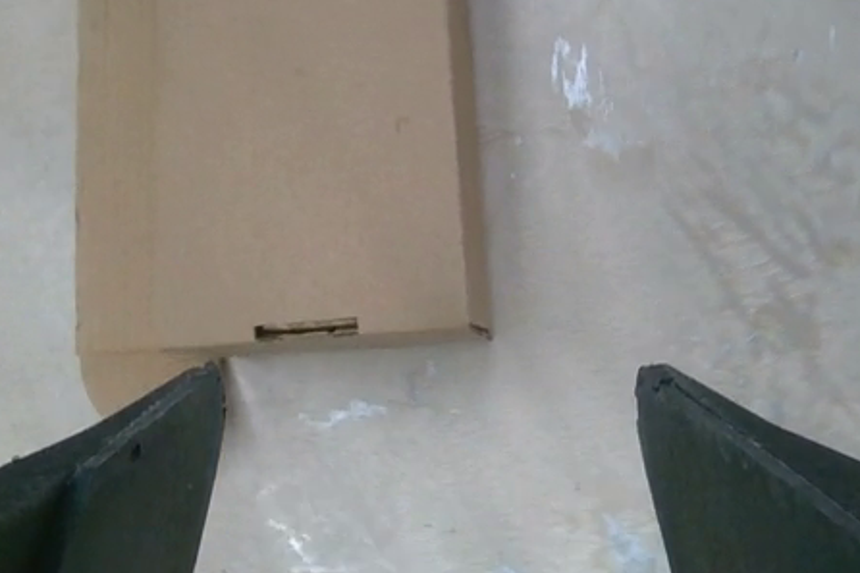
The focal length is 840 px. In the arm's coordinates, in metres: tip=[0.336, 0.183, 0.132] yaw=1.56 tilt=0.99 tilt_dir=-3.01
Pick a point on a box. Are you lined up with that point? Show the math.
Box: at (280, 172)
Where the gripper would land if it went straight down: (509, 417)
Gap right in the picture ≈ -0.059 m
Gap up in the picture ≈ 0.068 m
Picture right, in the arm's axes = (cos(yaw), sin(yaw)) = (cos(1.56), sin(1.56)) = (0.011, 1.000)
Picture up, in the arm's axes = (-sin(yaw), cos(yaw)) = (-1.000, 0.011)
Move = gap right × picture right + gap up × picture up = -0.059 × (0.011, 1.000) + 0.068 × (-1.000, 0.011) = (-0.069, -0.058) m
Goal = tip + move = (0.336, 0.183) + (-0.069, -0.058) = (0.267, 0.125) m
Length of the move = √((-0.069)² + (-0.058)²) = 0.090 m
Lined up (within 0.02 m)? 0.090 ≥ 0.02, so no
